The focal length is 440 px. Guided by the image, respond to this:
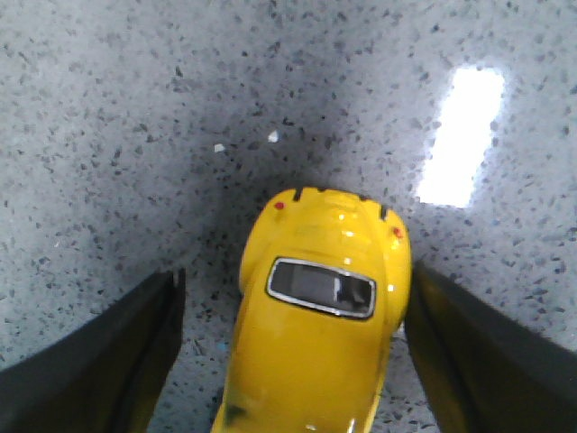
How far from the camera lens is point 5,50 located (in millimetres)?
152

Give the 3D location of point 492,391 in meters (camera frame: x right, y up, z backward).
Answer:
(0.034, -0.033, -0.075)

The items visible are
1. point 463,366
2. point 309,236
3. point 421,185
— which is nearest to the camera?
point 463,366

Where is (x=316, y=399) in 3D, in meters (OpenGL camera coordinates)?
(0.006, -0.046, -0.100)

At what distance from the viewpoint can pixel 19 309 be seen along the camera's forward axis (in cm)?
16.4

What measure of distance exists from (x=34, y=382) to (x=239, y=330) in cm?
5.0

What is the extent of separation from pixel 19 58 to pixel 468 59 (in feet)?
0.475

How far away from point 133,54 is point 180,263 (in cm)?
7.0

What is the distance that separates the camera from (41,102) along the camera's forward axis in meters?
0.152

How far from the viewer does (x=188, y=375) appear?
0.155 metres

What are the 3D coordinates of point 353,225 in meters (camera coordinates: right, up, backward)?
(0.016, -0.007, -0.112)

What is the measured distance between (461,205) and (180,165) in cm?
8.9

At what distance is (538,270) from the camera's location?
130mm

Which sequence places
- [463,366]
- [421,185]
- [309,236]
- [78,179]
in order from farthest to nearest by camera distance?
1. [78,179]
2. [421,185]
3. [309,236]
4. [463,366]

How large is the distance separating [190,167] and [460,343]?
96 millimetres

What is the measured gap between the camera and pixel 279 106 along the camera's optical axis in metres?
0.138

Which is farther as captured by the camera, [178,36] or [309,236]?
[178,36]

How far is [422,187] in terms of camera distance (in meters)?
0.133

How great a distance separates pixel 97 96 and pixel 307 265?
0.094 metres

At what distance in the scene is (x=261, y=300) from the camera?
0.105m

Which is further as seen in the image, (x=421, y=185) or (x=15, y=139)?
(x=15, y=139)

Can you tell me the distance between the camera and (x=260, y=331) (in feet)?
0.340

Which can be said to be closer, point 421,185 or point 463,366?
point 463,366
